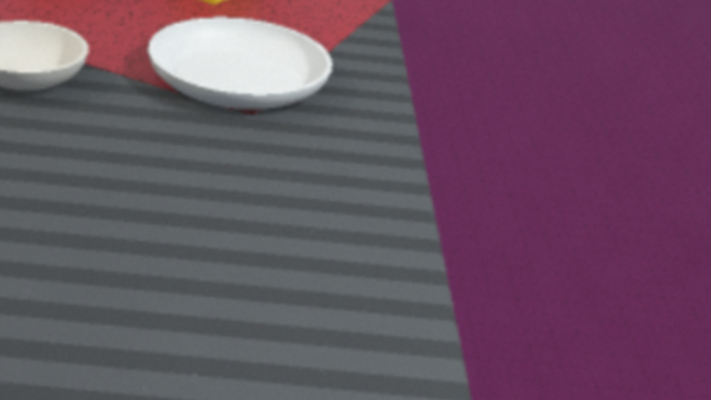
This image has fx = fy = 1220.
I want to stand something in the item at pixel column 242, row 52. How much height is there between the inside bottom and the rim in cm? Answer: 1.9
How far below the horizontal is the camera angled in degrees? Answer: 30
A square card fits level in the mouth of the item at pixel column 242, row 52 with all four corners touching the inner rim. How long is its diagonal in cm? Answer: 12.4
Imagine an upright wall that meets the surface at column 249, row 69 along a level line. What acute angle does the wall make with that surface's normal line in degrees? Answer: 0
